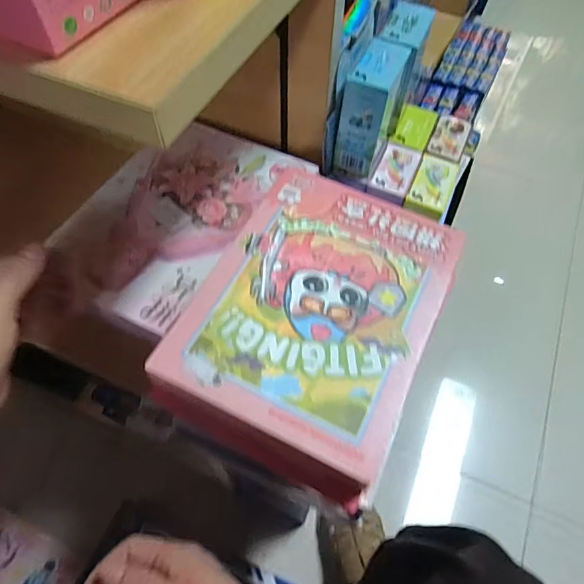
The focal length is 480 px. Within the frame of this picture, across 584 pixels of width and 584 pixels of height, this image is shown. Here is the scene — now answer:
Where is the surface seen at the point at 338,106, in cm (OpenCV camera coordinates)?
(4.9, -19.3, 49.7)

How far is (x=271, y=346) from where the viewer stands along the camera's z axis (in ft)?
1.044

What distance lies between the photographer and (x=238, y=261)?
0.352 metres

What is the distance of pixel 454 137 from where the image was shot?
593 millimetres

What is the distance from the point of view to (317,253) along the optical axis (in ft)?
1.174

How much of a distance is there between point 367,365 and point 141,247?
25.1 cm

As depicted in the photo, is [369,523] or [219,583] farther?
[369,523]

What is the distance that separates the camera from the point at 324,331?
0.325 meters

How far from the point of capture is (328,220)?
0.375m

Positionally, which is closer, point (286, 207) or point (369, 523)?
point (286, 207)

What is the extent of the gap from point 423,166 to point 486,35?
118.8cm

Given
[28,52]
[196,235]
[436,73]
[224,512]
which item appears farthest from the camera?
[436,73]

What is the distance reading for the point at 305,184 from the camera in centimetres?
39.4

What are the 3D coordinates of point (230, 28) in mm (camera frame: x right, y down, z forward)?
(-35, -149, 269)

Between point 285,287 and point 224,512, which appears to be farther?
point 224,512

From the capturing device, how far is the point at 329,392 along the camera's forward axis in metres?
0.303

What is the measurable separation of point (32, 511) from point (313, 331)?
807 millimetres

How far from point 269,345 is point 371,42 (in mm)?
357

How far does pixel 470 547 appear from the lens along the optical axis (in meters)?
0.398

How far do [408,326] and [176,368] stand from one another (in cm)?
15.8

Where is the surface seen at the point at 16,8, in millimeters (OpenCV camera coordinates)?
(-134, -138, 231)

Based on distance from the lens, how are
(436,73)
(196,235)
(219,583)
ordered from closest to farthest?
(219,583), (196,235), (436,73)
